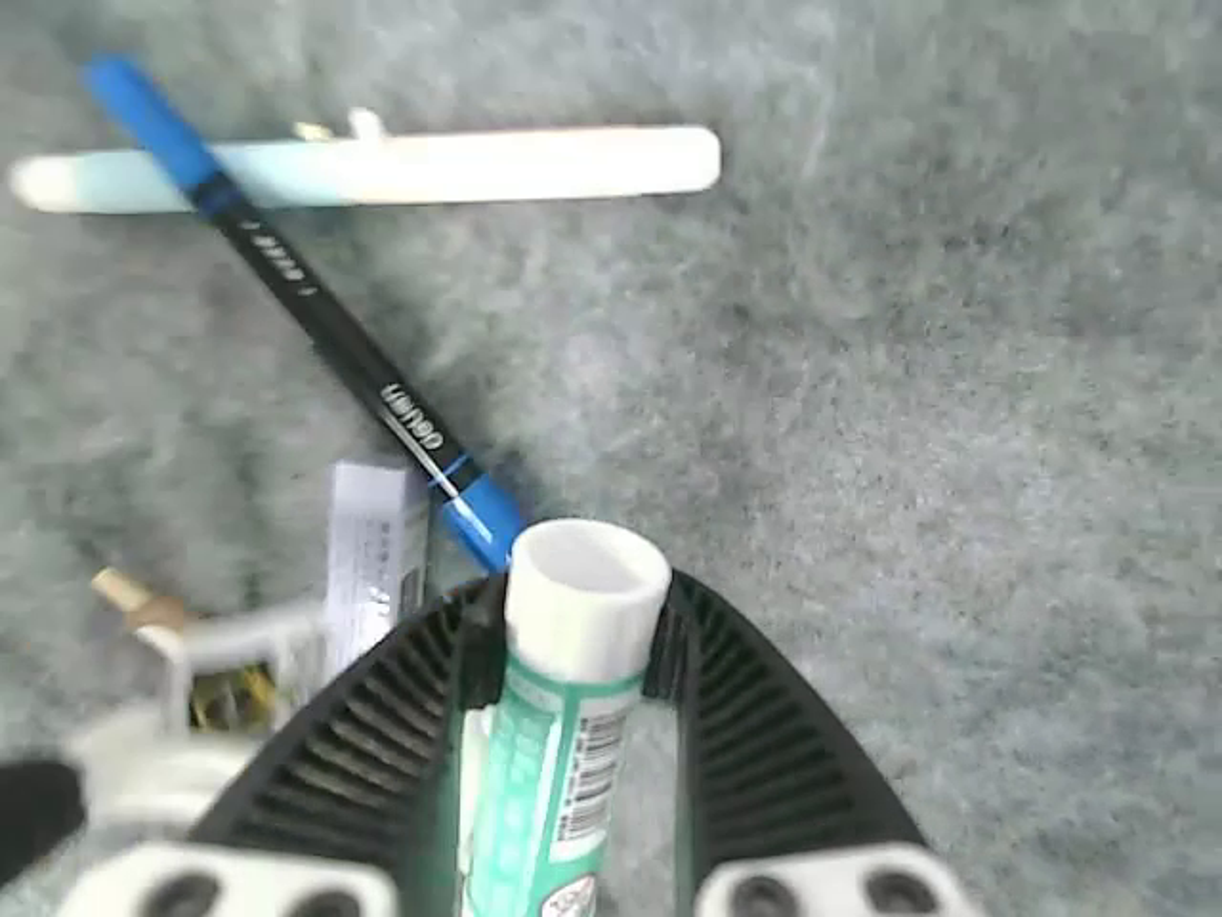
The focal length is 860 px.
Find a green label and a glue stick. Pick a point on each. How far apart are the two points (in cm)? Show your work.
Green label: pixel (558, 734), depth ≈ 11.9 cm
Glue stick: pixel (520, 864), depth ≈ 12.6 cm
Difference in the image plane ≈ 2.2 cm
Depth difference = 12.6 − 11.9 = 0.7 cm
Distance = √(difference in the image plane² + depth difference²) = √(2.2² + 0.7²) = 2.3 cm
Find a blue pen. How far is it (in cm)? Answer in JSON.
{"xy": [482, 514], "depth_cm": 18.4}
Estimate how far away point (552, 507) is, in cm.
18.9
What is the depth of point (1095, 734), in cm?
18.2
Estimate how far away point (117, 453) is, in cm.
20.3
